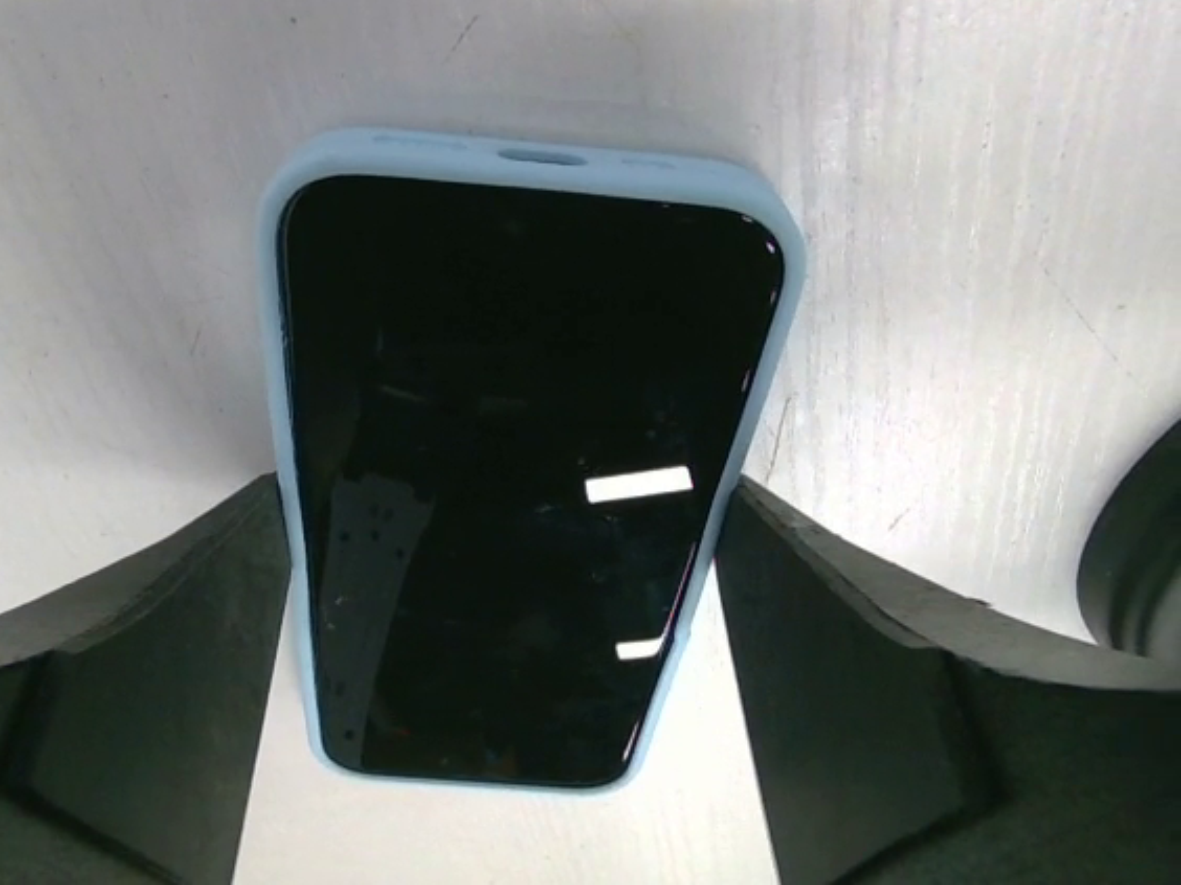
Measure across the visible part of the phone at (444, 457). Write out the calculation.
Physical span ≈ 7.1 cm
Edge pixels: (275, 442), (734, 484)
Apparent span = sqrt((734 - 275)^2 + (484 - 442)^2) = 461 px
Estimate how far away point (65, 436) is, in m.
0.144
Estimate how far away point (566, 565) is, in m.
0.139
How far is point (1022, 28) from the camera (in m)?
0.098
